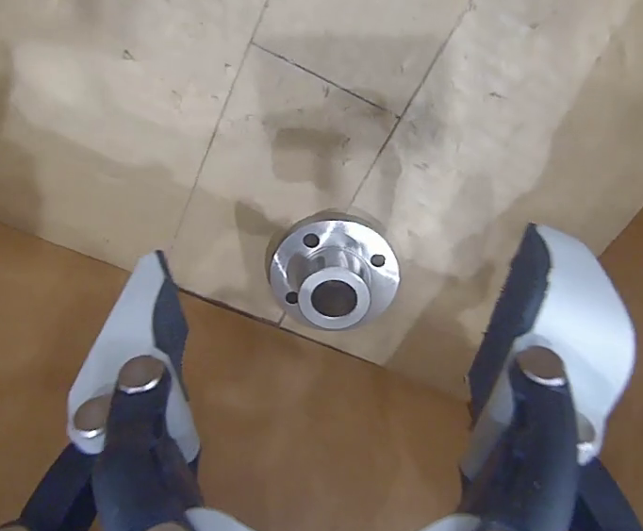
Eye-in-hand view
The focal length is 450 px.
[INFO] the metal flange @ column 334, row 276 depth value: 17.9 centimeters
[INFO] the box floor @ column 322, row 8 depth value: 15.0 centimeters
[INFO] the spot at pixel column 238, row 154 depth value: 17.6 centimeters
[INFO] the spot at pixel column 552, row 376 depth value: 8.0 centimeters
